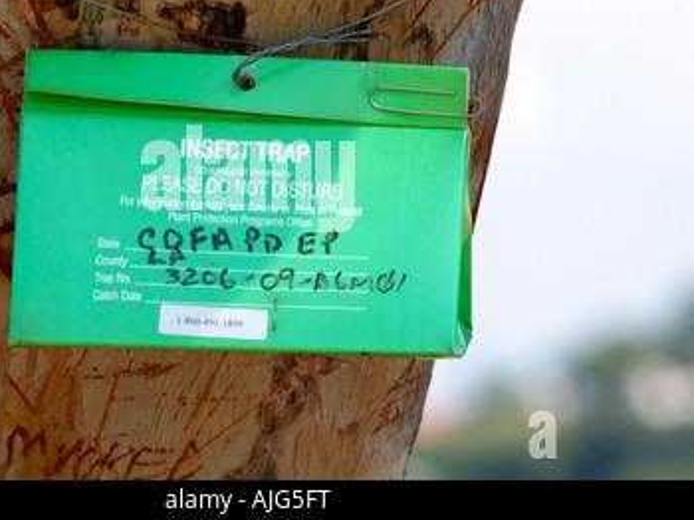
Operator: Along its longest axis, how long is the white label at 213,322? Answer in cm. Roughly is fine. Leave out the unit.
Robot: 4
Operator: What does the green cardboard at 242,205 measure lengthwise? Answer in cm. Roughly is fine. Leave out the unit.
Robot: 19
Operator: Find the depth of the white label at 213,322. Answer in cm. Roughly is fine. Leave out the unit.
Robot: 66
